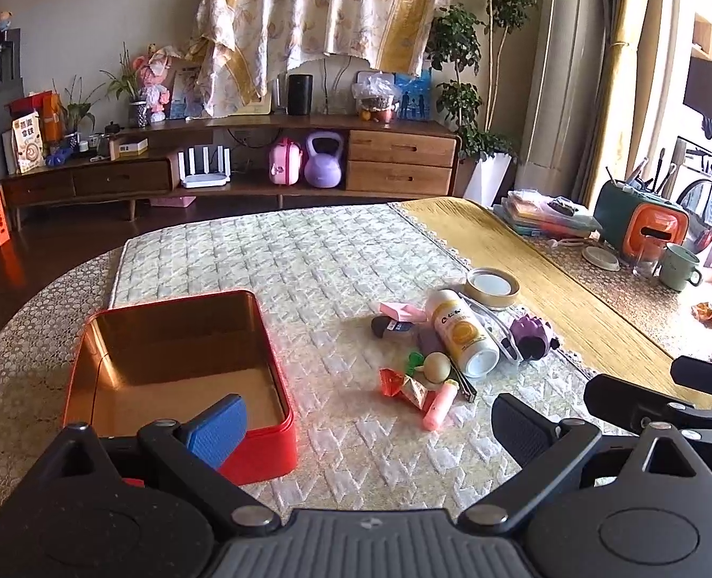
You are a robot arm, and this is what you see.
* **depth of the spot at 318,91:** 1.91 metres.
* **Euclidean distance the spot at 108,102 to the spot at 318,91:** 1.19 metres.
* **the spot at 152,66 distance from the spot at 202,185:** 0.72 metres.
* **estimated depth of the spot at 202,185:** 1.81 metres.
* **the spot at 108,102 compared to the spot at 620,284, nearer:** The spot at 620,284.
* **sensor-to-spot at 638,35 distance:** 1.19 metres.
* **line length the spot at 600,408 to the spot at 620,284:** 0.61 metres.
